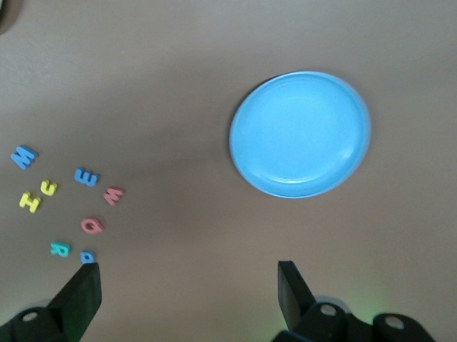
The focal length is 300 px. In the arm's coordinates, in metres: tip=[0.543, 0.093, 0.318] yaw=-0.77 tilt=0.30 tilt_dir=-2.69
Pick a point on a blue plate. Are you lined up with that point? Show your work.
Blue plate: at (300, 131)
Where the gripper would land: (221, 113)
Offset right in the picture ≈ 0.118 m
Offset up in the picture ≈ -0.026 m
Picture right, in the arm's axes = (cos(yaw), sin(yaw)) = (cos(-0.77), sin(-0.77)) = (0.718, -0.696)
Picture up, in the arm's axes = (-sin(yaw), cos(yaw)) = (0.696, 0.718)
Move = offset right × picture right + offset up × picture up = 0.118 × (0.718, -0.696) + (-0.026) × (0.696, 0.718) = (0.067, -0.101) m
Goal = tip + move = (0.543, 0.093) + (0.067, -0.101) = (0.610, -0.008) m
Length of the move = √(0.067² + (-0.101)²) = 0.121 m
Lined up (within 0.02 m)? 0.121 ≥ 0.02, so no
